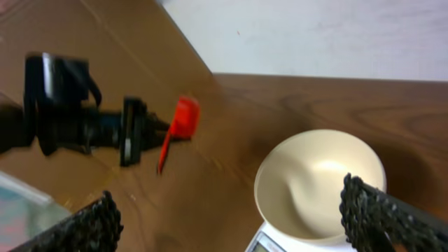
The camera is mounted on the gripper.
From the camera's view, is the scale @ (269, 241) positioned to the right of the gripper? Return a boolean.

True

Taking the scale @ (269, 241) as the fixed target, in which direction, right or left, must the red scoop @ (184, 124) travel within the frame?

Right

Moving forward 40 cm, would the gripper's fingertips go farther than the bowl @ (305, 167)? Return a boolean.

True

